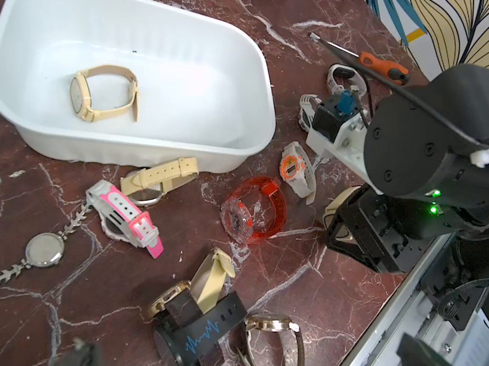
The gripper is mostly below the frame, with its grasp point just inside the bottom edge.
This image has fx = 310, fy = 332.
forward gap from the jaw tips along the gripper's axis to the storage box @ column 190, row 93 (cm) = 31.6
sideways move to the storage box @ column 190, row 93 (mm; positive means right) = -70
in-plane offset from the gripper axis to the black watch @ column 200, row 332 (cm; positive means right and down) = -3.5, 10.4
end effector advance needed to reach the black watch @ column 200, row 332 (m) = 0.087
